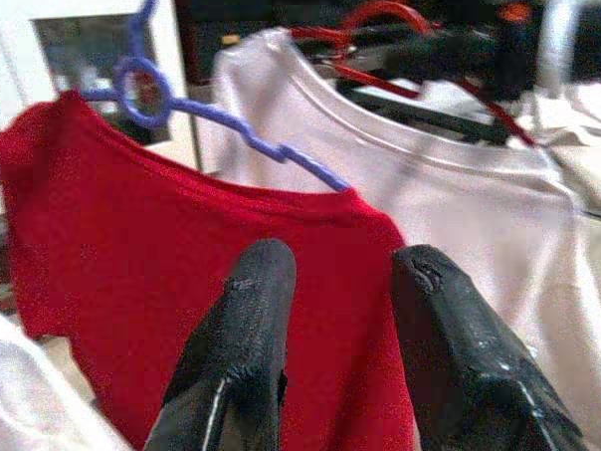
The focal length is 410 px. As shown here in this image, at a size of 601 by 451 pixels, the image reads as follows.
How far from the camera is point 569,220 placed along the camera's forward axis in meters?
0.284

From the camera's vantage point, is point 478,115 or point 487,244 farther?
point 478,115

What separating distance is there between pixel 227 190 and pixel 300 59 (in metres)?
0.160

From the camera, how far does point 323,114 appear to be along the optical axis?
0.371 metres

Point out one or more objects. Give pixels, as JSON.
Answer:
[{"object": "purple hanger", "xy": [229, 119]}]

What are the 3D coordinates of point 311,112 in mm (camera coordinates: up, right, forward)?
(105, 11, 378)

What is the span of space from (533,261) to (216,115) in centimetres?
25.3

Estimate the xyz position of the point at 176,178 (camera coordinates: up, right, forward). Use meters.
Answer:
(0.035, -0.092, 0.302)

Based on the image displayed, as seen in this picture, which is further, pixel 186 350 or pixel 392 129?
pixel 392 129

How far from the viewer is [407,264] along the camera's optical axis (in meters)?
0.085

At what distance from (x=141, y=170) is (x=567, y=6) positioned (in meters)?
0.295

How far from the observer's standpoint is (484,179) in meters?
0.309

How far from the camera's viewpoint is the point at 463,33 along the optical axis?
254mm

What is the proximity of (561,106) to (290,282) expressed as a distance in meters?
0.622

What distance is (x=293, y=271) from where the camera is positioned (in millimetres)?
98

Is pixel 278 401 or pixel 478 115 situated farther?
pixel 478 115

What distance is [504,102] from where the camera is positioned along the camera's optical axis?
0.879 feet

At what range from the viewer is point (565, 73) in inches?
9.27
